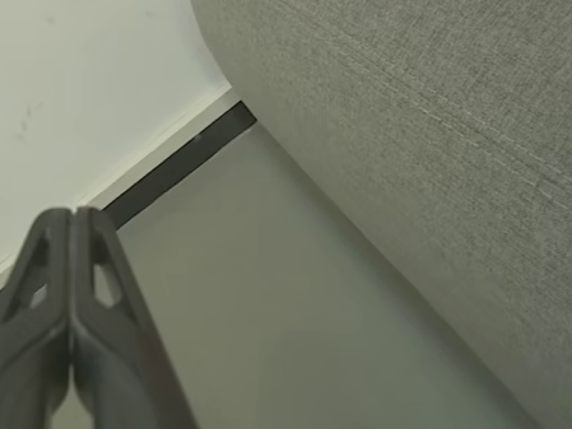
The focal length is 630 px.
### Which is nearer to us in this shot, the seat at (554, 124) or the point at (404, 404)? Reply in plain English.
Going with the seat at (554, 124).

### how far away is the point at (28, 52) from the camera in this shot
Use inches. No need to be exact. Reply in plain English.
The point at (28, 52) sits about 24 inches away.

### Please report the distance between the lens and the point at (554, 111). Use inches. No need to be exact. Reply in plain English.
Depth: 9 inches.

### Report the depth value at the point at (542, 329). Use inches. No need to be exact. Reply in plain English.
It's about 10 inches away.

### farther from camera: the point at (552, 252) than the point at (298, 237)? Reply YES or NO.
NO

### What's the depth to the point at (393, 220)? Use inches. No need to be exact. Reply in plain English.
It's roughly 13 inches from the lens.

